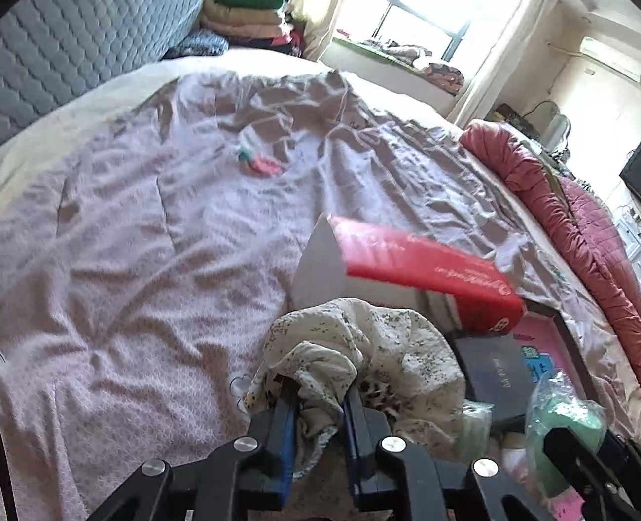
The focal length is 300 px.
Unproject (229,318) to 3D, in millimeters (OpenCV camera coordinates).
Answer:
(-62, 38, 196)

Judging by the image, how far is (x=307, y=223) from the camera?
31.9 centimetres

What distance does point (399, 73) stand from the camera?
2449mm

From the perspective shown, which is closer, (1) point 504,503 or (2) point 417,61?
(1) point 504,503

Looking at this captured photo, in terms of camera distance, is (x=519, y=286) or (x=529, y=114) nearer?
(x=519, y=286)

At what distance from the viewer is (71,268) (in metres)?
0.169

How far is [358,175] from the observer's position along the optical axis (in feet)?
1.374

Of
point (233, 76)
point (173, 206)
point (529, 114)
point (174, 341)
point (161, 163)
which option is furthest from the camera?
point (529, 114)

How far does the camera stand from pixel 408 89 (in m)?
2.553

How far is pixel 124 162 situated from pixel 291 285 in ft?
0.779

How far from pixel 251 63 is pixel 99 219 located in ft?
3.219

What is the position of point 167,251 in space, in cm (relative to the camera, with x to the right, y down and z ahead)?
(-11.9, -1.0, 21.7)

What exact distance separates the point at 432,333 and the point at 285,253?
16.2 cm

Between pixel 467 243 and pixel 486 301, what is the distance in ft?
0.839

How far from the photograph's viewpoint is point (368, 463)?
0.065 meters

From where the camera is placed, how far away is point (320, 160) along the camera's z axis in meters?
0.432

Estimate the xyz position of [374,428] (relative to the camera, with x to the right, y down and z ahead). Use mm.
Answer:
(17, 51, 81)

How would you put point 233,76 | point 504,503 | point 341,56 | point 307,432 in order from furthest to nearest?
point 341,56
point 233,76
point 307,432
point 504,503

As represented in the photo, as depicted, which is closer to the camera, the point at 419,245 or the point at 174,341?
the point at 174,341

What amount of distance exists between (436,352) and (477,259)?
149 millimetres

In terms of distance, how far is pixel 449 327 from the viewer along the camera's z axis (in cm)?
19.5

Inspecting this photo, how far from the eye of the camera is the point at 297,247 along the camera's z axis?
0.279 m
